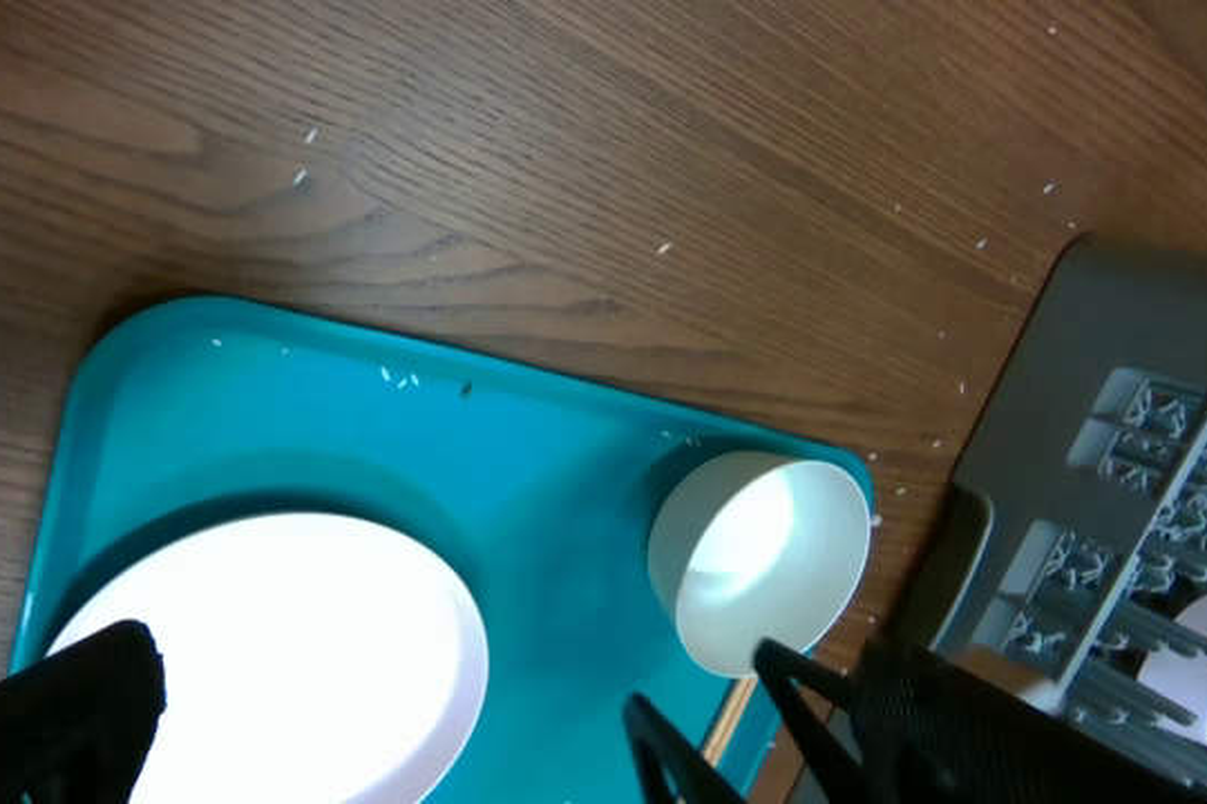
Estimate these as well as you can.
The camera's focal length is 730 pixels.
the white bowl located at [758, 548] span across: 114 mm
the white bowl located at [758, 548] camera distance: 398 mm
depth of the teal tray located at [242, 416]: 278 mm
